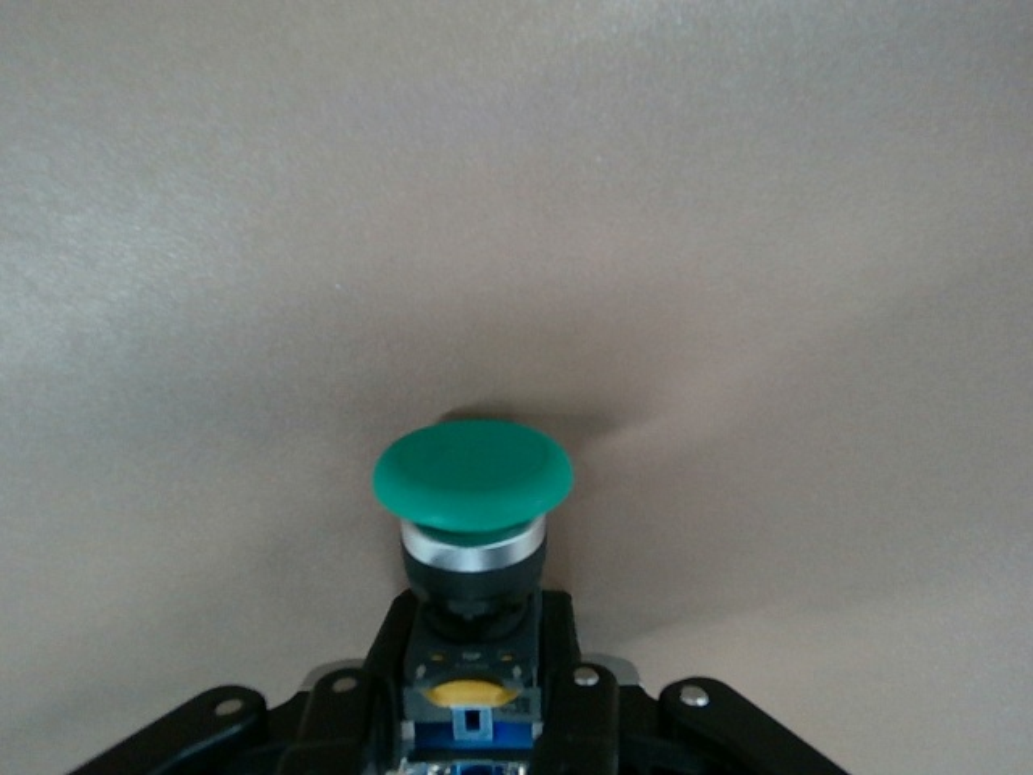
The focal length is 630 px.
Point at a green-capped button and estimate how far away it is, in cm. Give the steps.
Pixel: (468, 477)
Edge pixels: (373, 477), (572, 477)
Span in pixels = 572 - 373 = 199 px
Actual span ≈ 3.8 cm
Depth = focal length * actual span / span in pixels = 630 * 3.8 / 199 = 12.0 cm
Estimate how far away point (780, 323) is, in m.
0.131
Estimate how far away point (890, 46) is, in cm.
11.4
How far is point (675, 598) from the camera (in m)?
0.154
